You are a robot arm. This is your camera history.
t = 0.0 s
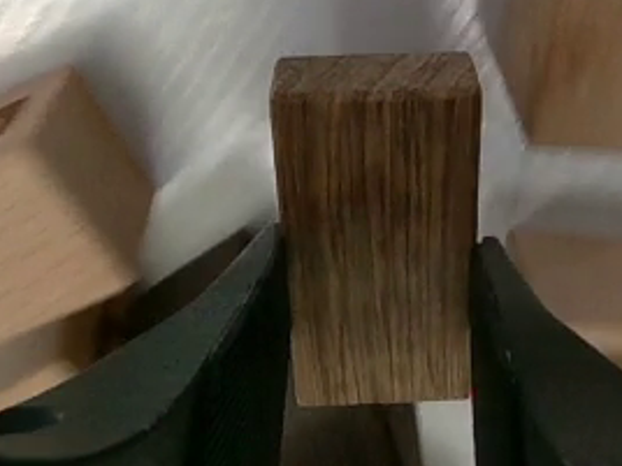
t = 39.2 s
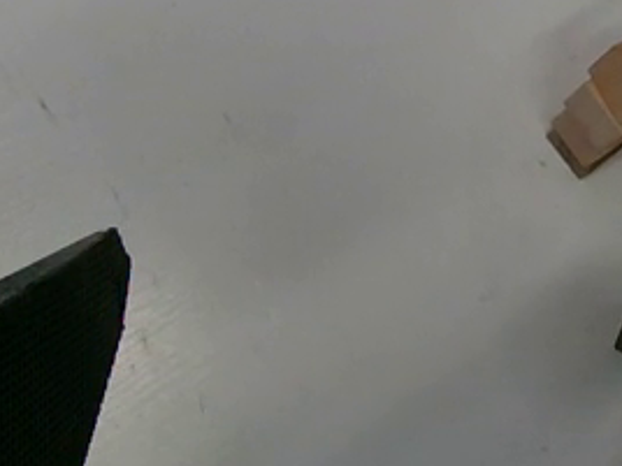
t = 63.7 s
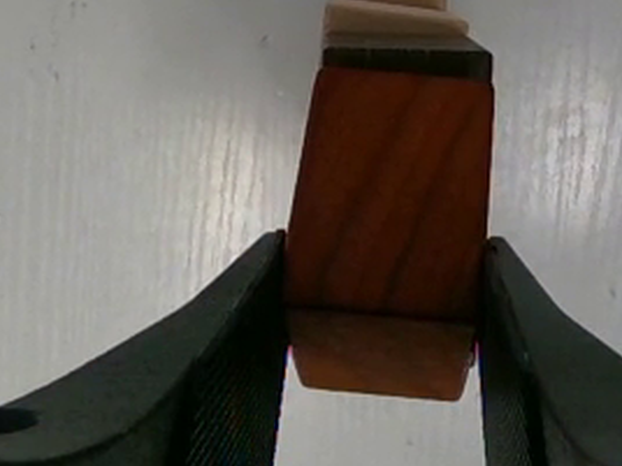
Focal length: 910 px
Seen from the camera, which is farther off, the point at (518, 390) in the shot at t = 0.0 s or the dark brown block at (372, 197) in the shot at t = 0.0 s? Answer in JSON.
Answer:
{"answer": "dark brown block at (372, 197) in the shot at t = 0.0 s"}
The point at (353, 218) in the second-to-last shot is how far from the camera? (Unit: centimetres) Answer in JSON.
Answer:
{"answer_cm": 45.3}
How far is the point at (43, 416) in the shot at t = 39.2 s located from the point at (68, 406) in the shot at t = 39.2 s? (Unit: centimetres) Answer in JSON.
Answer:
{"answer_cm": 0.8}
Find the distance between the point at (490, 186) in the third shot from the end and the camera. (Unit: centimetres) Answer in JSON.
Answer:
{"answer_cm": 18.5}
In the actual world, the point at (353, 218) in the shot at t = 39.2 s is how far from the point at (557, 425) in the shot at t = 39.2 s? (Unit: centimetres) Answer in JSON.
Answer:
{"answer_cm": 14.2}
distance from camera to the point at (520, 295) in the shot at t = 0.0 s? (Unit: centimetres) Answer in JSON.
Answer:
{"answer_cm": 11.5}
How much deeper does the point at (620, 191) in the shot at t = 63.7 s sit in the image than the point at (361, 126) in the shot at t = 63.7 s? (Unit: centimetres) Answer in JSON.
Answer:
{"answer_cm": 15.4}
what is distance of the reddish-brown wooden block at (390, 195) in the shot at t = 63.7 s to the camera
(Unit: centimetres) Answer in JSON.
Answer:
{"answer_cm": 14.0}
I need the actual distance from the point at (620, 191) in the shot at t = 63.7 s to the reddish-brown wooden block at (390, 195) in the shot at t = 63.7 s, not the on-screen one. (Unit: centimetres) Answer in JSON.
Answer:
{"answer_cm": 18.2}
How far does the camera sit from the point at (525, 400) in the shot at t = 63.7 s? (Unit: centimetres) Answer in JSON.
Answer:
{"answer_cm": 8.2}
